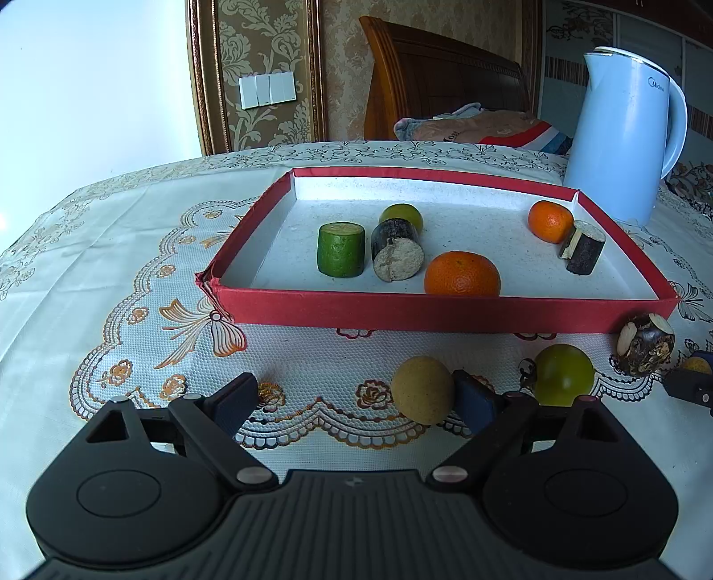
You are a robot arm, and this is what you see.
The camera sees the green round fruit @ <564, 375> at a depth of 128 millimetres.
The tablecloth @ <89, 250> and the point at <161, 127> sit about 536 millimetres from each other.
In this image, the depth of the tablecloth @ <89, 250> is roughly 278 millimetres.
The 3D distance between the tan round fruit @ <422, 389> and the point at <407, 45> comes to 1312 millimetres.
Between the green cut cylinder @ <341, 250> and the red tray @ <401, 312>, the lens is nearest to the red tray.
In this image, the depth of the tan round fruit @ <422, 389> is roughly 133 millimetres.
